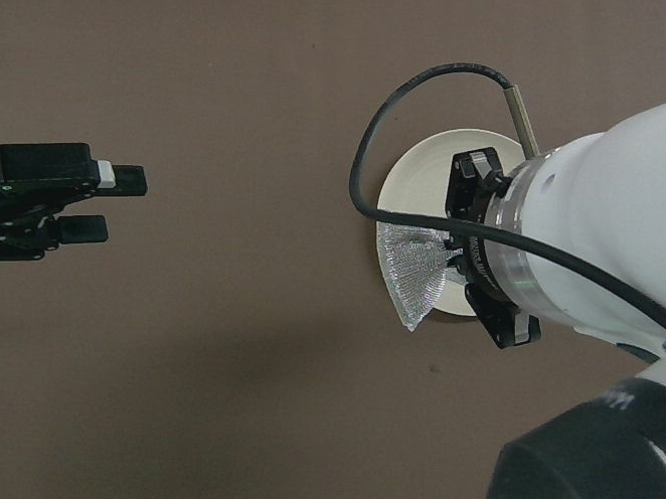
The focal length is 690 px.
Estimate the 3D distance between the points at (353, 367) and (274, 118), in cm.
32.4
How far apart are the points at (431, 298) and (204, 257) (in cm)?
41.2
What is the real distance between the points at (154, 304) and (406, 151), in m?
0.362
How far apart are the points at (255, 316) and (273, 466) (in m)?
0.177
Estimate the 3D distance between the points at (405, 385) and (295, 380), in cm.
13.4
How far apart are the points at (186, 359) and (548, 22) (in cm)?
62.2
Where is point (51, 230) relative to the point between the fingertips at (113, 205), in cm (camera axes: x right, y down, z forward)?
-5.1, 2.0, 0.9
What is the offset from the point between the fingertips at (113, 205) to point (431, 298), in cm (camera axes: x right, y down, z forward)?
24.0, 6.6, -3.6
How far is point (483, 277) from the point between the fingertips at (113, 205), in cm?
29.4
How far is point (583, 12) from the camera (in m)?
0.886
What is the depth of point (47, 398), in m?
0.830
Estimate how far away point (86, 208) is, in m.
0.853
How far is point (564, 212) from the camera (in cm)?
26.2
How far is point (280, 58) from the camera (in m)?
0.880
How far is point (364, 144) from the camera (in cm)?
86.4
